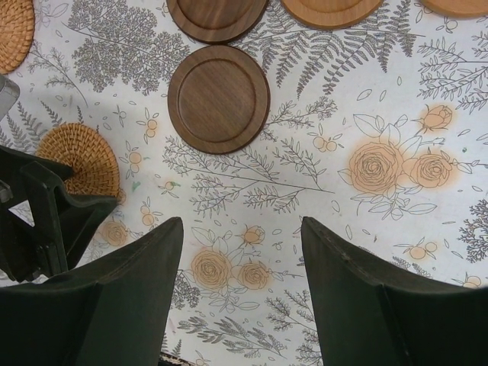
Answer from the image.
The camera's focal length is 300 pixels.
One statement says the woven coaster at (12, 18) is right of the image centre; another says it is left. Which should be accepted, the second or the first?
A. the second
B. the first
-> A
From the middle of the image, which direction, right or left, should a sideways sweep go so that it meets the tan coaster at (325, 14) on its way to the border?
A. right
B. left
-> A
